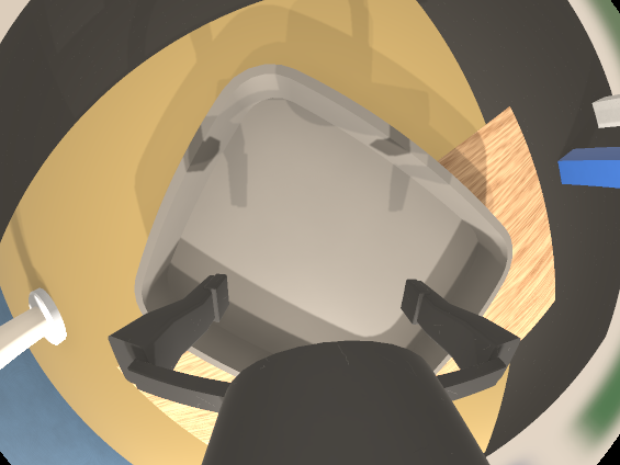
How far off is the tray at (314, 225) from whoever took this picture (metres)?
Estimated at 0.173m.
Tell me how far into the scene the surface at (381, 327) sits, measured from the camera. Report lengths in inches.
Close to 7.6in.
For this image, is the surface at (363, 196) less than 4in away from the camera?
no
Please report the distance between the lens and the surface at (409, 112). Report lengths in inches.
Looks like 6.4in.
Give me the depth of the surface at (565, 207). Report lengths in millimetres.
The depth is 968mm.
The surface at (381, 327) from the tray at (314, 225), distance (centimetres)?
Close to 11.0cm.
